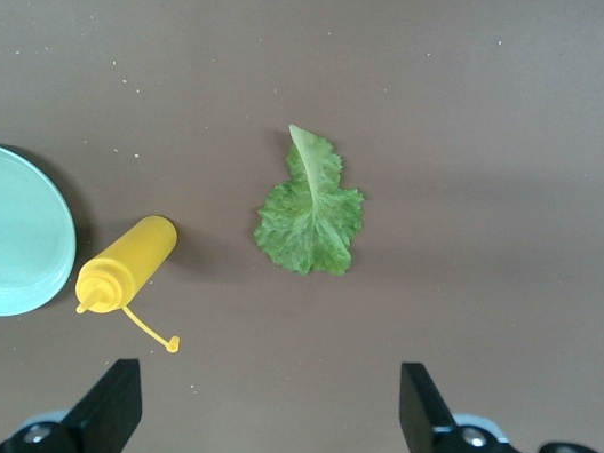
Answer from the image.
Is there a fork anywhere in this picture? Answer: No, there isn't.
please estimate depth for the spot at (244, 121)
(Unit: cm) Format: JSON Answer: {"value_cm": 46.2}
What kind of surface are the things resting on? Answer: They are resting on a plain, flat, grayish-brown surface with a few tiny white specks.
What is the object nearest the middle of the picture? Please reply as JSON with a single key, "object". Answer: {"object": "lettuce leaf"}
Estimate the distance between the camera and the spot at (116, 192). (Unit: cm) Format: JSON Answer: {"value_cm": 48.5}
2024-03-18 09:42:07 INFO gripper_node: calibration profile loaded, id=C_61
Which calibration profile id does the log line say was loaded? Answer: C_61
